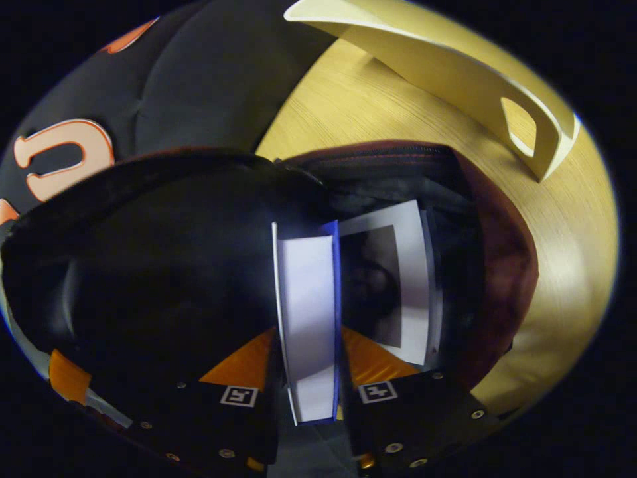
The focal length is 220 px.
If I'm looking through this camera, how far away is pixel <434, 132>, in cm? 16.7 cm
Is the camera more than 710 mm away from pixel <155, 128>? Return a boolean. false
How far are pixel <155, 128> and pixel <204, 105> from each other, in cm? 12.1 cm
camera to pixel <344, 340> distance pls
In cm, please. 12.1 cm
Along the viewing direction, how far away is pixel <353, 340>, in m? 0.119 m
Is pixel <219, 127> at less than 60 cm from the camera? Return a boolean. true
